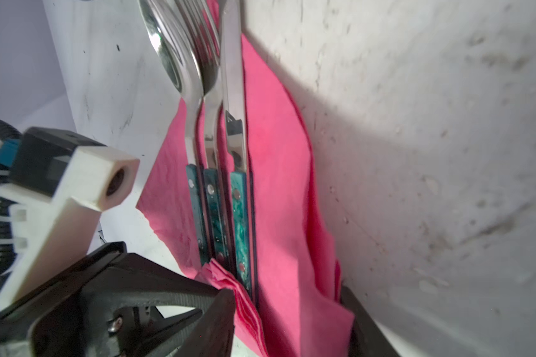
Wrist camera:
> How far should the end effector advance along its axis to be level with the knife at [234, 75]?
about 6.1cm
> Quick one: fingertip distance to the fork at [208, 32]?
about 13.2cm
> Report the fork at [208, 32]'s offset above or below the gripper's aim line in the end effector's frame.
10.1cm up
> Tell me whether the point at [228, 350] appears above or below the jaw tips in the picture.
below
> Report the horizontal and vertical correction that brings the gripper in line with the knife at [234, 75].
2.3cm to the left, 8.1cm up
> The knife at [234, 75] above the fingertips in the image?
yes
